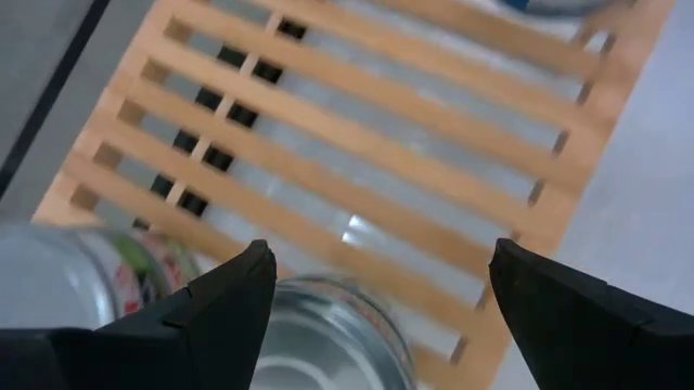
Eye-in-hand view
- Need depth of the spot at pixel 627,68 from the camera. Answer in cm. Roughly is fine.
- 15 centimetres
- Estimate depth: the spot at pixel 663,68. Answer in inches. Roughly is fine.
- 12 inches
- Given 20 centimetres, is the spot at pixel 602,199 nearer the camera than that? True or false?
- false
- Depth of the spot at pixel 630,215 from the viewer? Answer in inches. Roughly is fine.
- 12 inches
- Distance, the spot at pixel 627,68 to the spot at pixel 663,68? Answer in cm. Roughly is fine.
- 23 centimetres
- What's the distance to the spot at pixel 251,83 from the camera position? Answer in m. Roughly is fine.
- 0.19 metres
